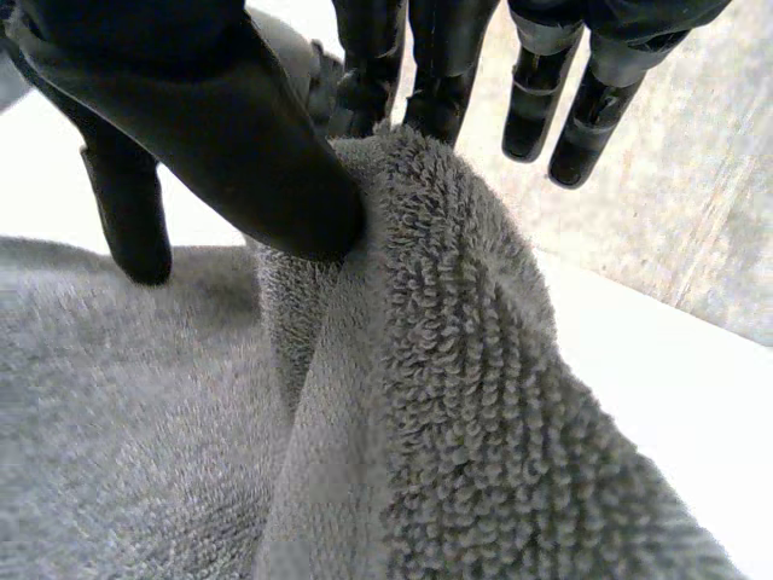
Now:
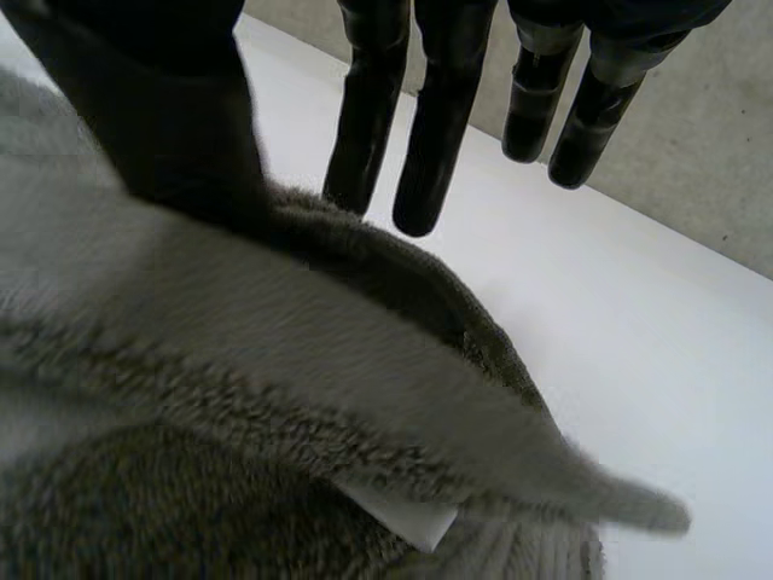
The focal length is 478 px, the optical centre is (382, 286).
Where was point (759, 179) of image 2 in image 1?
out of view
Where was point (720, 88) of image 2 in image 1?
out of view
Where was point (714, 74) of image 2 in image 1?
out of view
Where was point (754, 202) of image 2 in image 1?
out of view
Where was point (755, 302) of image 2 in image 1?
out of view
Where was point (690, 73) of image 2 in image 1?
out of view
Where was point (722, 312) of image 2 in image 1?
out of view
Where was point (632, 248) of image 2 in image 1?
out of view
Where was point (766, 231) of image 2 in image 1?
out of view
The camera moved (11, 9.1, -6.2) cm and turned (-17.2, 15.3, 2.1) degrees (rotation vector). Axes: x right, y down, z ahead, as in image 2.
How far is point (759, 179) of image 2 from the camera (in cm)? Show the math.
Match in image 1: out of view, so can't triangulate
Depth ≈ 50.9 cm
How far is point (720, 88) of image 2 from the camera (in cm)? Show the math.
Match in image 1: out of view, so can't triangulate
Depth ≈ 50.1 cm
